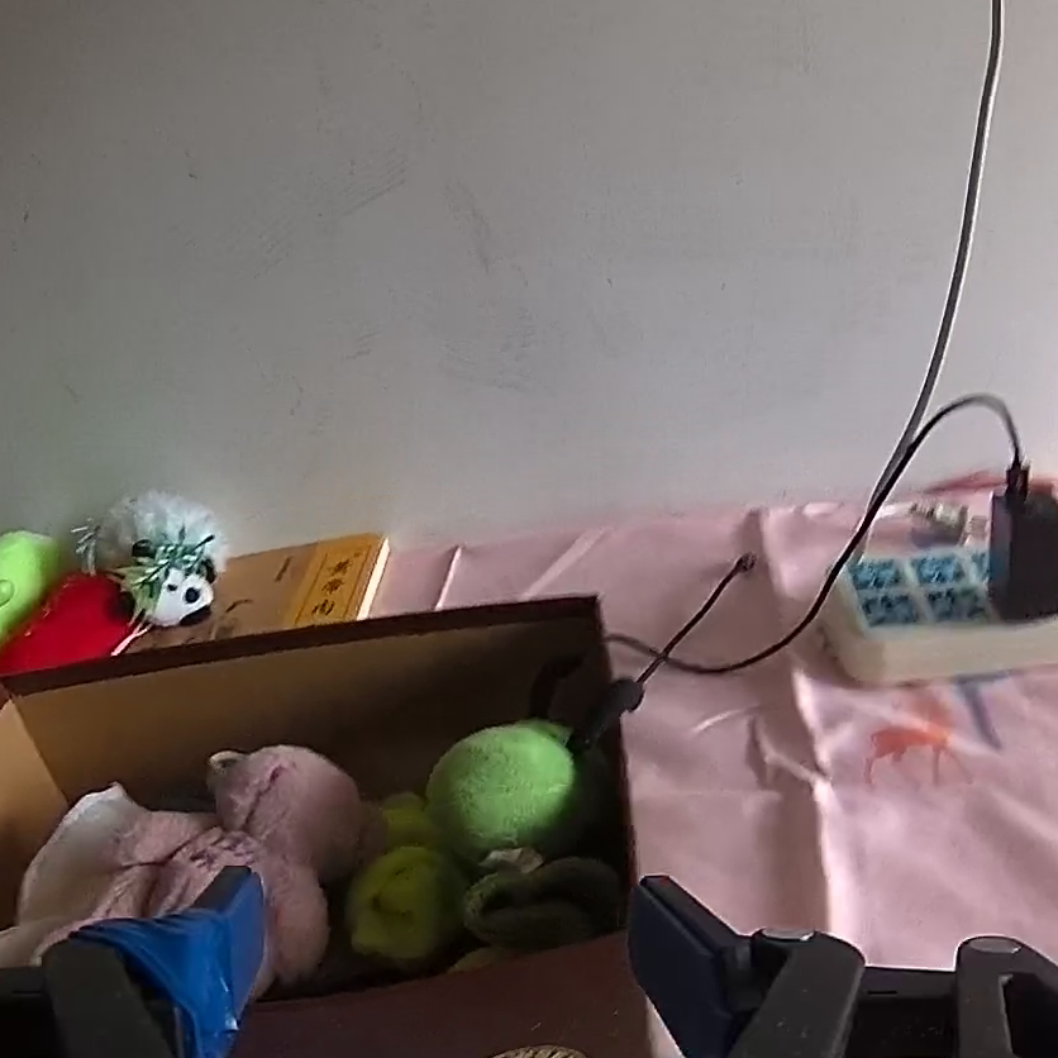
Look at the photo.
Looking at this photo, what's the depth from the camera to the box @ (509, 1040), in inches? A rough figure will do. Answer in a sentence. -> The box @ (509, 1040) is at a depth of 11 inches.
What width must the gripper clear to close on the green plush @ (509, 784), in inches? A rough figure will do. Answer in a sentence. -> The width across the green plush @ (509, 784) works out to 2 inches.
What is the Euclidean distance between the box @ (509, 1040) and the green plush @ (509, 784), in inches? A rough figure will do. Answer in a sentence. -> The green plush @ (509, 784) lies at a distance from the box @ (509, 1040) of about 3 inches.
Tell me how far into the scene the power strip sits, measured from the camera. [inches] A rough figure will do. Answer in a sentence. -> As far as I can tell, the power strip is 19 inches from the camera.
